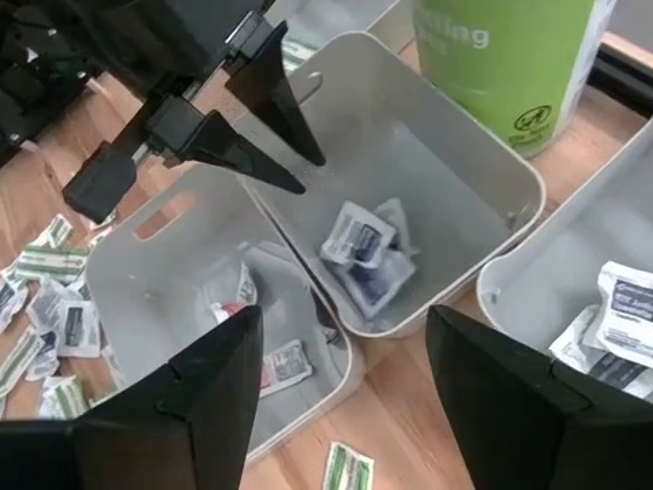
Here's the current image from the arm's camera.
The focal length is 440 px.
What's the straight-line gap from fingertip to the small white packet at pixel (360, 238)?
22.9 centimeters
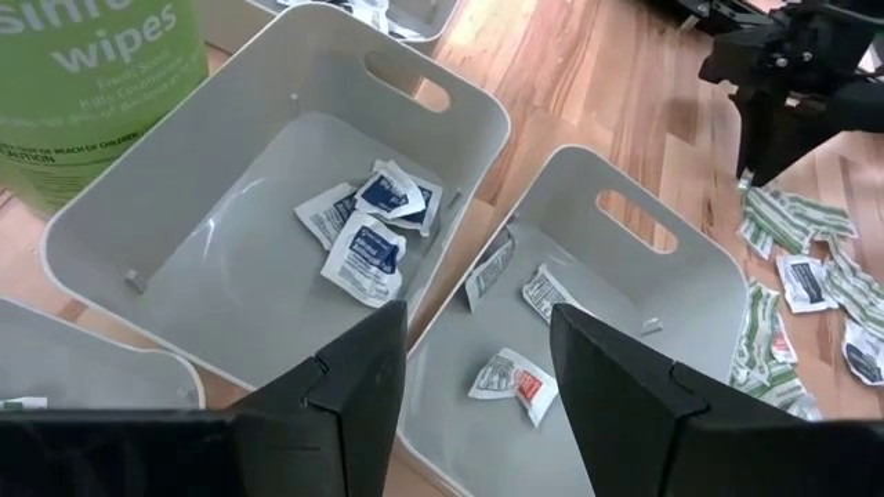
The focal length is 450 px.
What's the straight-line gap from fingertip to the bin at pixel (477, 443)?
16.5 centimeters
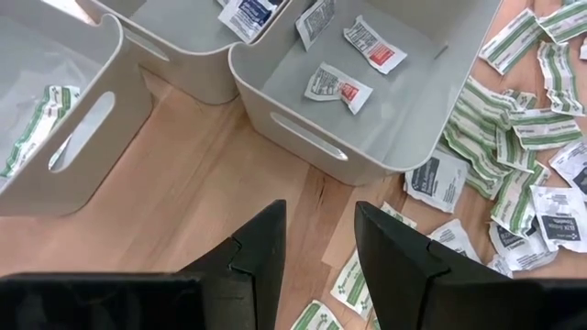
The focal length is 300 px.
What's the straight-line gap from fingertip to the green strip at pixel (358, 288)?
14.0 centimeters
